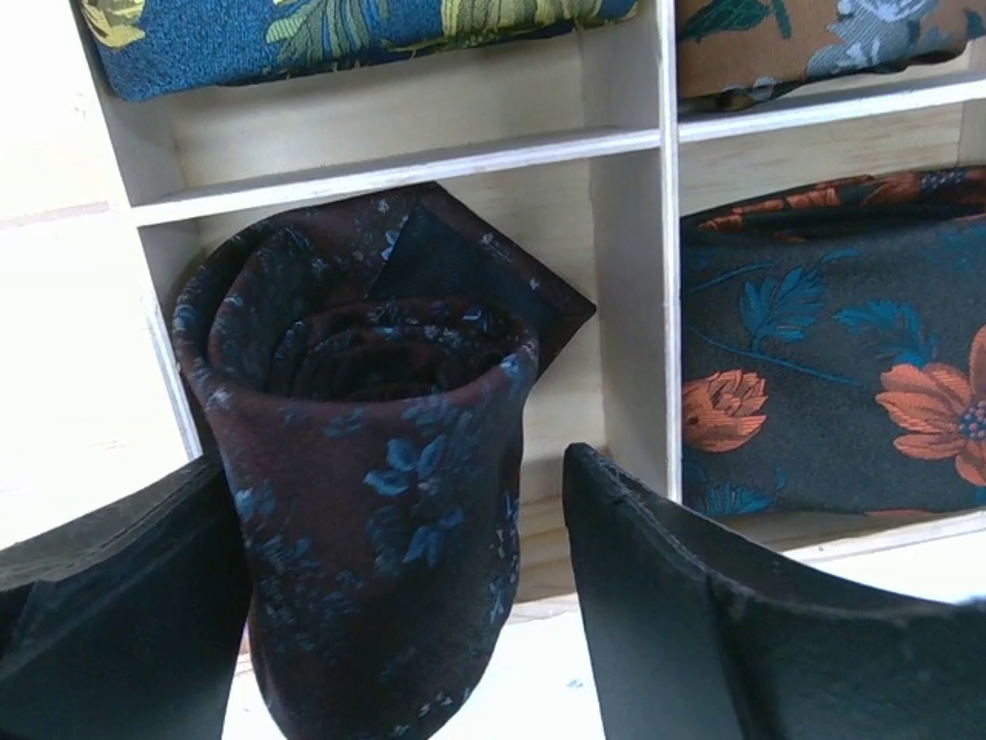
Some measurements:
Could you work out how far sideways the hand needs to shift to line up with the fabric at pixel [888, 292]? Looks like 0.099 meters right.
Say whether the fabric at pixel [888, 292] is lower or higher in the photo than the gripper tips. The fabric at pixel [888, 292] is higher in the photo.
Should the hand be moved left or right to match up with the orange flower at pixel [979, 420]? Right for the orange flower at pixel [979, 420].
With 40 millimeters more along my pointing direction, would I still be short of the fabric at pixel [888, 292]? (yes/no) no
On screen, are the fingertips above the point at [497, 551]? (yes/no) Yes.
